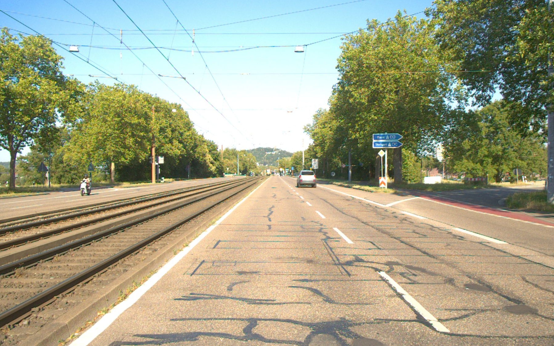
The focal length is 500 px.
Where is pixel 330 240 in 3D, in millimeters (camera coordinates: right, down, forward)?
(1209, 1462, 11249)

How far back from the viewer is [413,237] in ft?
38.9

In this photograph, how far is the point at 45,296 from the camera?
625 cm

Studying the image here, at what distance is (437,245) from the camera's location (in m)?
10.5

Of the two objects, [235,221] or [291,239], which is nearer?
[291,239]

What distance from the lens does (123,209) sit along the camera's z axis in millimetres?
23452

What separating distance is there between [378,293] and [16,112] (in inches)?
1465

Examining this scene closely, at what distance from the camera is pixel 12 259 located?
948 cm

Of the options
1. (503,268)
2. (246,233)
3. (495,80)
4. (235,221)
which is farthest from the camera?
(495,80)

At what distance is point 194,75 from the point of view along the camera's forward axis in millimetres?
22153

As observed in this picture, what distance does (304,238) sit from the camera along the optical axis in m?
11.5

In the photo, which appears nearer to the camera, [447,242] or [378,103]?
[447,242]

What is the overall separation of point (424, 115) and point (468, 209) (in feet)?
109

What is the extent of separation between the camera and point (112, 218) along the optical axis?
707 inches

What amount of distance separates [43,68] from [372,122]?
1282 inches

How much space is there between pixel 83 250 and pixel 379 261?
21.3ft

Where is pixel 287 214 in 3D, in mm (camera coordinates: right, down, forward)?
(402, 1444, 18249)

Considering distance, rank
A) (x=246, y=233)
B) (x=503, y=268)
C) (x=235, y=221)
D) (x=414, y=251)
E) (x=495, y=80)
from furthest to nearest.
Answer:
1. (x=495, y=80)
2. (x=235, y=221)
3. (x=246, y=233)
4. (x=414, y=251)
5. (x=503, y=268)

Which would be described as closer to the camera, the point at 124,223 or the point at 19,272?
the point at 19,272

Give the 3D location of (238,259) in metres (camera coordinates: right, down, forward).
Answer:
(-0.69, 1.46, 8.83)

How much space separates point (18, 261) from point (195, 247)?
3367 millimetres

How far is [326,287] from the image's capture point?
6762mm

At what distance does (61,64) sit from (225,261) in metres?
39.7
